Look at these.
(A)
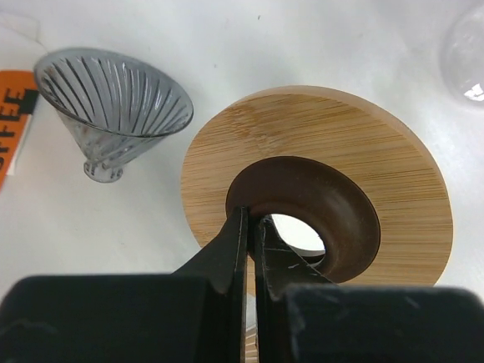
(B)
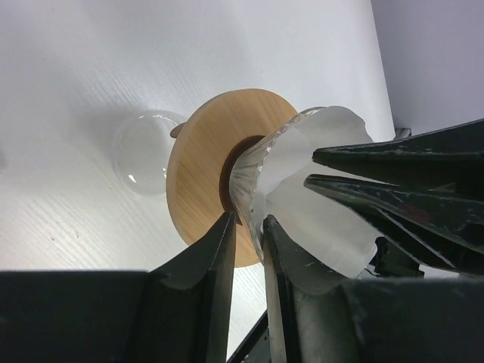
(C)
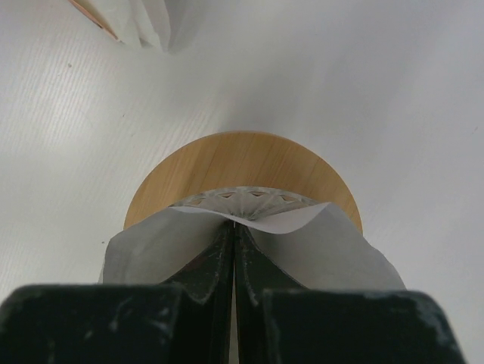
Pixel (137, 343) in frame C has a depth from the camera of 0.030 m.
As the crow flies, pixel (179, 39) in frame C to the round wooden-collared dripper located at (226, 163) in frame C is 0.171 m.
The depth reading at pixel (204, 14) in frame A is 0.271 m.
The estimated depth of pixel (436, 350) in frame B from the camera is 0.029 m.
